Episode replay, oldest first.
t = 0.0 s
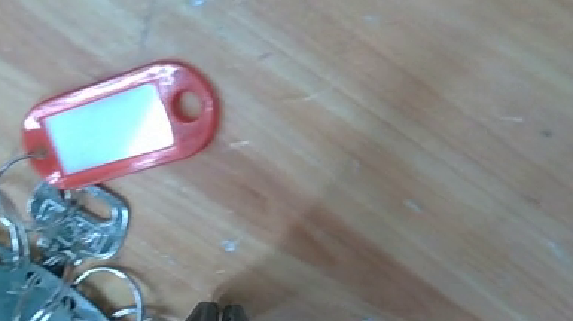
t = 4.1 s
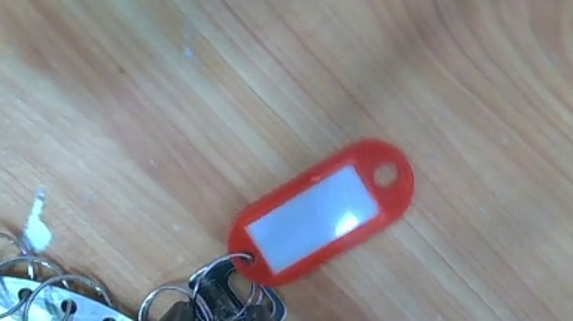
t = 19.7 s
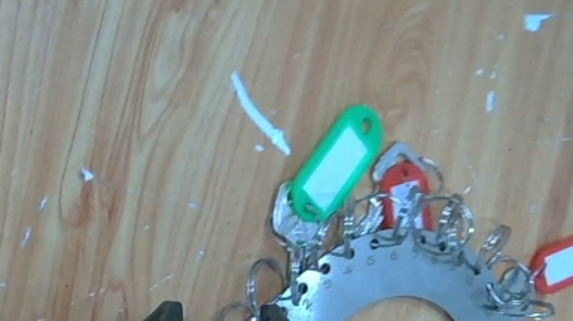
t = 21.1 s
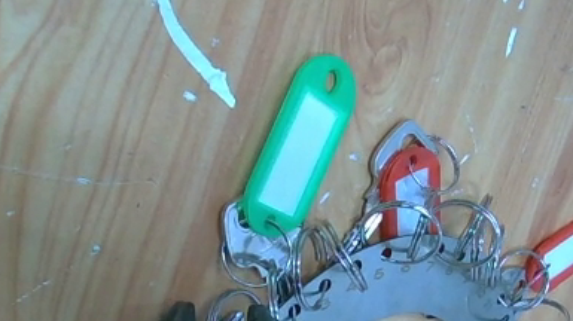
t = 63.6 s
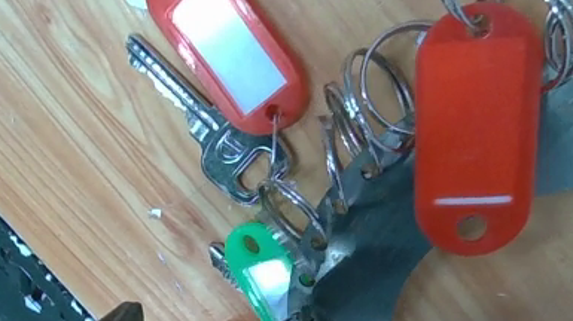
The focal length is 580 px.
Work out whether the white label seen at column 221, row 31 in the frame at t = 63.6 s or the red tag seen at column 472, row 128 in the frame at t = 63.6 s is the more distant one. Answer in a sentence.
The white label is further away.
